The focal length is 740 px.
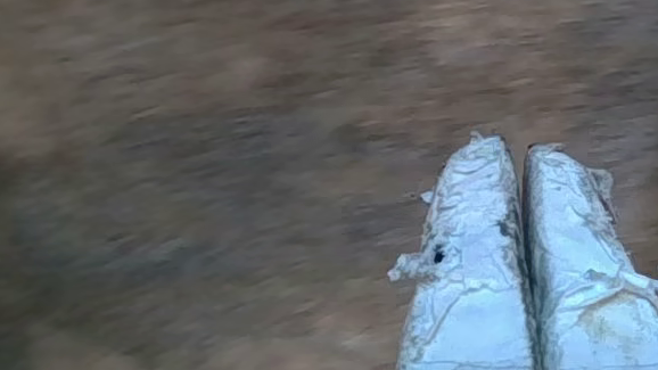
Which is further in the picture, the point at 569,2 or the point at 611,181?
the point at 611,181

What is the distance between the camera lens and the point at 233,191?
0.276 m

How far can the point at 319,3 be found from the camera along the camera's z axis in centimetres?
22.9

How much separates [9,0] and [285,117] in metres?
0.095

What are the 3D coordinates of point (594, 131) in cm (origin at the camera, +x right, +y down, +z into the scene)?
(8.5, -1.7, 22.5)

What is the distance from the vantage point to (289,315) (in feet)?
0.993

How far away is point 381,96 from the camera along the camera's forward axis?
0.784ft

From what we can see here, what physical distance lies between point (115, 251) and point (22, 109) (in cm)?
6.4

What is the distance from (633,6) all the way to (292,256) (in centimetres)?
15.3

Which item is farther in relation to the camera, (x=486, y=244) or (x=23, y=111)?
(x=23, y=111)

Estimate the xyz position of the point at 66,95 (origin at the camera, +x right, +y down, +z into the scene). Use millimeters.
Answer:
(-89, -31, 273)

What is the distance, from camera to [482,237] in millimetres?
94

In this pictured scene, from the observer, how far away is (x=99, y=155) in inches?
11.16

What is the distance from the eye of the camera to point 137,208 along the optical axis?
0.960 feet

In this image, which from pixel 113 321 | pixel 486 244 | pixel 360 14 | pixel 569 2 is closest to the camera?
pixel 486 244

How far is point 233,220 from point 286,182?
0.095 feet

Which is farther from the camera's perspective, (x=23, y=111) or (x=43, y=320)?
(x=43, y=320)

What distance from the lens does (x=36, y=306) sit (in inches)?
13.28

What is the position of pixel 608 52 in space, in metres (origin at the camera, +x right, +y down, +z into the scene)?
(0.084, -0.040, 0.211)

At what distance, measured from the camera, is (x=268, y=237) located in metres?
0.283

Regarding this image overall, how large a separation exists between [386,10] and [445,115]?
0.038 meters

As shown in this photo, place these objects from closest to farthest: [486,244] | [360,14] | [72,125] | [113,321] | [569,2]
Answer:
[486,244], [569,2], [360,14], [72,125], [113,321]

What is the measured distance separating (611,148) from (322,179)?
0.100 metres
